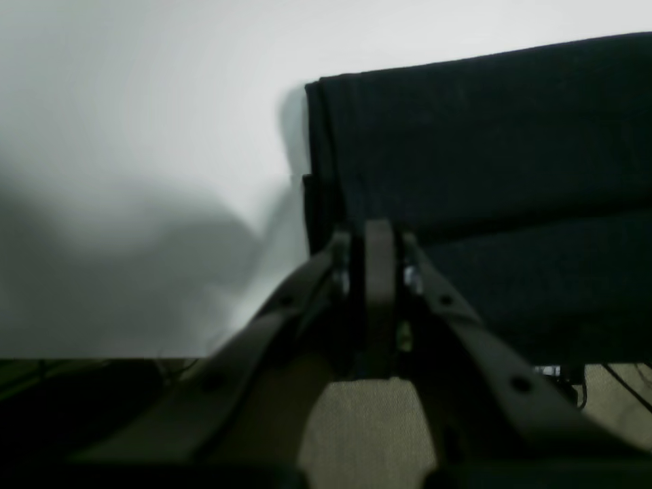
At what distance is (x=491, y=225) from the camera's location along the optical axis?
184 mm

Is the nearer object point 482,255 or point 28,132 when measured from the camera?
point 482,255

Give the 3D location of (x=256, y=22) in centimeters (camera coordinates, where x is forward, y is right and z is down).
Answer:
(20.7, -3.7, -12.1)

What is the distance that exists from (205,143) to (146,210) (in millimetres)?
55

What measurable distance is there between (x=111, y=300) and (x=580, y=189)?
0.924 feet

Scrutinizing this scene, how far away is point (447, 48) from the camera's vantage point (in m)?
0.185

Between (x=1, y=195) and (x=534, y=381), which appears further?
(x=1, y=195)

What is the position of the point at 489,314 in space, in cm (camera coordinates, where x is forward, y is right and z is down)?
(16.9, 7.8, 3.4)

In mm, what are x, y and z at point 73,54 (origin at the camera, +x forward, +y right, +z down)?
(235, -148, -112)

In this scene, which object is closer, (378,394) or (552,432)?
(552,432)

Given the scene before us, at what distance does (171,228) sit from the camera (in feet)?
0.761

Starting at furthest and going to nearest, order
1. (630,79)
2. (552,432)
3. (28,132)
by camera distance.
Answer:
(28,132) → (630,79) → (552,432)

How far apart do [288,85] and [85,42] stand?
0.414 ft

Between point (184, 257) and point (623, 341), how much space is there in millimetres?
252

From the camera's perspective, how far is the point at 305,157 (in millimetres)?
207

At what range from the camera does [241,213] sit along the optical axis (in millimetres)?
220

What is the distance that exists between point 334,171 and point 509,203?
0.093 m

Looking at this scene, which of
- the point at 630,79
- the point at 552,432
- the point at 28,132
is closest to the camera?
the point at 552,432

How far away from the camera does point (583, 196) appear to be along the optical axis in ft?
0.582

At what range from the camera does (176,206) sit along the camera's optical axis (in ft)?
0.753

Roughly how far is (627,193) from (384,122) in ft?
0.431

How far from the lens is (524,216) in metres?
0.183

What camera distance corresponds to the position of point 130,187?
236 mm
